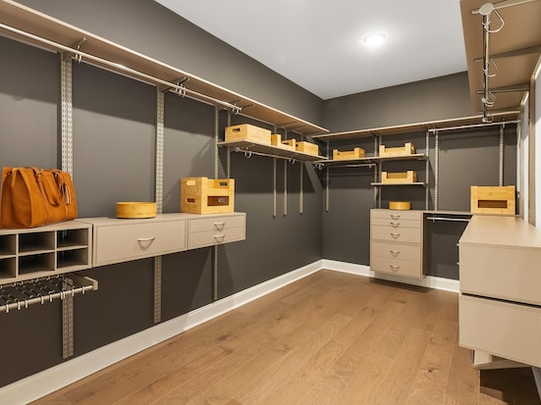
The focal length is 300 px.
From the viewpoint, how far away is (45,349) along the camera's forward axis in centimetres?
183

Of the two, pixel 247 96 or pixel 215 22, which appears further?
pixel 247 96

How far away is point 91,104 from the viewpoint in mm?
2027

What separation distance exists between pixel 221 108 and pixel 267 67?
107 centimetres

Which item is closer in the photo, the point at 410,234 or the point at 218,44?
the point at 218,44

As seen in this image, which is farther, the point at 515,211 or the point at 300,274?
the point at 300,274

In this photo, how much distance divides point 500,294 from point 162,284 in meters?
2.24

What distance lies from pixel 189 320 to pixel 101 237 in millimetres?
1317

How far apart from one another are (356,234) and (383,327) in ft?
6.30

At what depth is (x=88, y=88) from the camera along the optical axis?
2.01m

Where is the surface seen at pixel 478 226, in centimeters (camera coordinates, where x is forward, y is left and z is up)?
(220, -150, -17)

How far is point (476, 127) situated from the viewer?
11.9ft

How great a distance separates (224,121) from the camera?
306cm

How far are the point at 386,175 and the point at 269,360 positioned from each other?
2.79m

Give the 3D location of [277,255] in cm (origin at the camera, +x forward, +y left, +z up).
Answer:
(386, -9, -67)

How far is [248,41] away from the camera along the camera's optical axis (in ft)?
10.0

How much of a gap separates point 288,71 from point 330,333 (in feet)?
9.92

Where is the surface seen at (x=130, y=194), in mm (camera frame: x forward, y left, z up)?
(2254, 1047, 59)

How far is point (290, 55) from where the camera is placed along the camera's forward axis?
3366mm

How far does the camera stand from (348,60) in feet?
11.4

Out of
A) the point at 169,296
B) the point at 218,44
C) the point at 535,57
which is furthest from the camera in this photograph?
the point at 218,44

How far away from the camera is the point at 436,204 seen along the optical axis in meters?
3.90

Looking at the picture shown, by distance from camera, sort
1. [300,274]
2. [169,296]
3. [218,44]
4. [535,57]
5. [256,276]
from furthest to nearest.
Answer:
1. [300,274]
2. [256,276]
3. [218,44]
4. [169,296]
5. [535,57]
